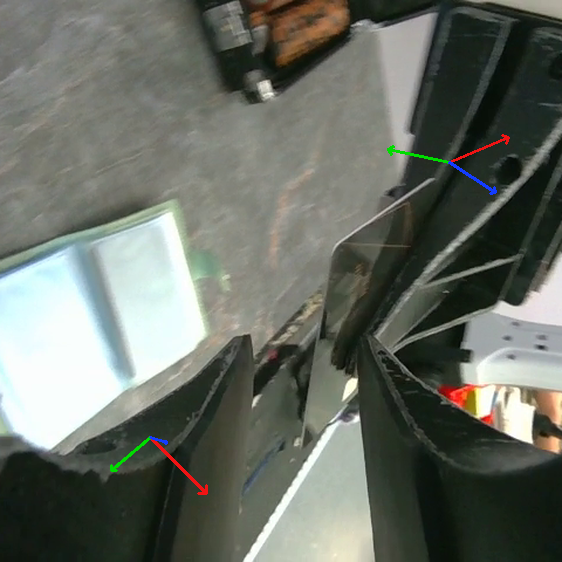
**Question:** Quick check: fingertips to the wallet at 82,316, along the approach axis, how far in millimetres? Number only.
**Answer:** 89

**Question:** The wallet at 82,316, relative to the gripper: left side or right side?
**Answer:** left

